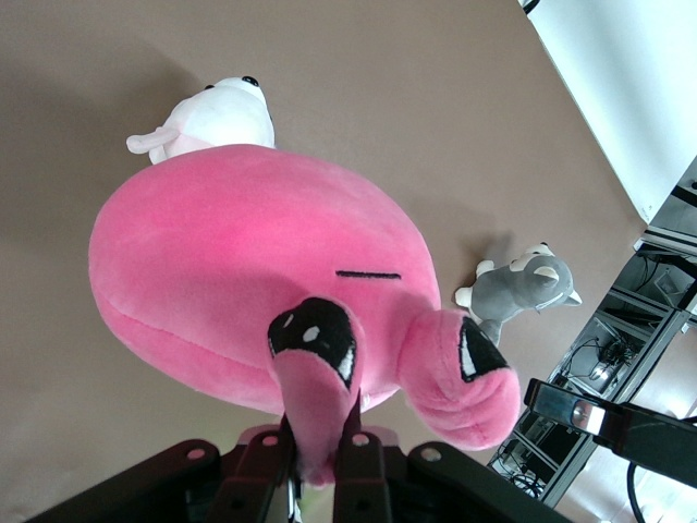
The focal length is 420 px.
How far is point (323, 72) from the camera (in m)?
0.558
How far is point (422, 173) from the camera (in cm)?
69.5
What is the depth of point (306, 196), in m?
0.177
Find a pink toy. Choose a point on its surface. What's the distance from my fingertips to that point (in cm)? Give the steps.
Where the fingertips would meet: at (325, 425), depth ≈ 16.4 cm
Pink toy: at (255, 269), depth ≈ 16.2 cm
Forward = object depth − fingertip depth = 16.2 − 16.4 = -0.2 cm
Right of the fingertips ≈ -2.7 cm
Down from the fingertips ≈ -6.1 cm
Distance = √(forward² + right² + down²) = √((-0.2)² + (-2.7)² + (-6.1)²) = 6.7 cm
